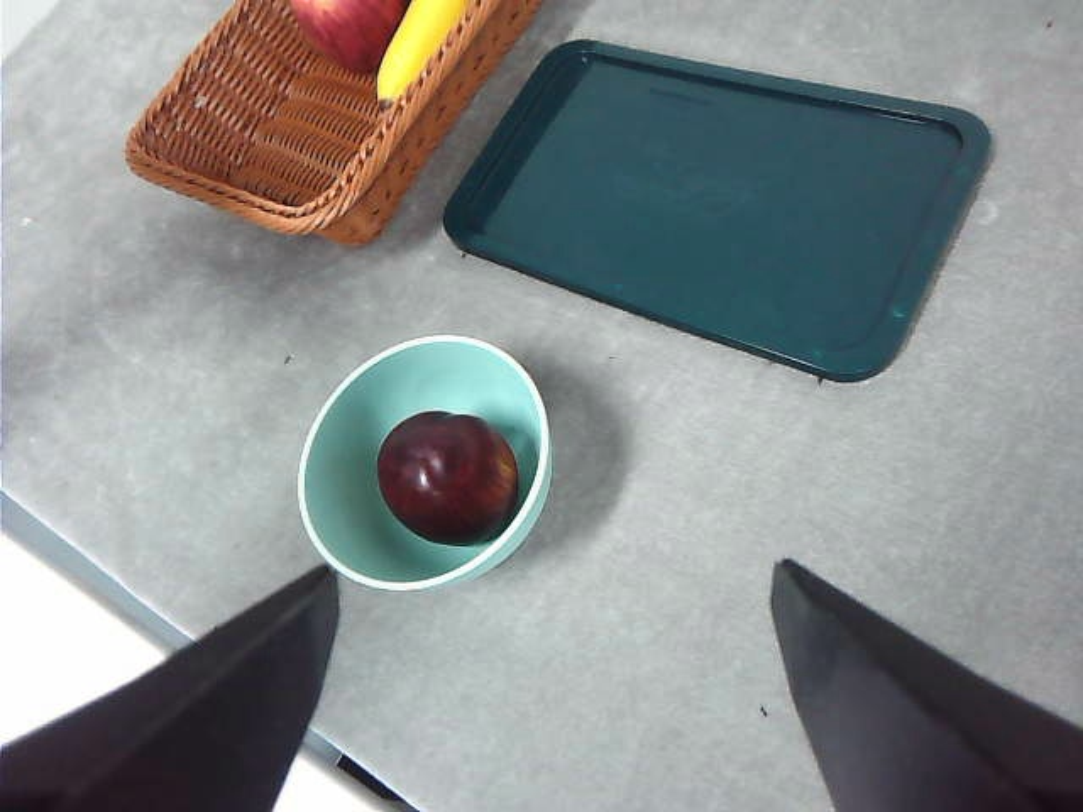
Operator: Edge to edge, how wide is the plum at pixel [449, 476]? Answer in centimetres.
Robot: 6.4 cm
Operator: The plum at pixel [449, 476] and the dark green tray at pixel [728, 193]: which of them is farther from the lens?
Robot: The dark green tray
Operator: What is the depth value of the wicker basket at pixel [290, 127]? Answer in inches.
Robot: 21.0 in
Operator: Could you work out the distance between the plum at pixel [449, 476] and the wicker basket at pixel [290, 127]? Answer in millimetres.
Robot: 335 mm
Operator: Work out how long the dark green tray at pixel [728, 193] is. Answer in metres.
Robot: 0.271 m
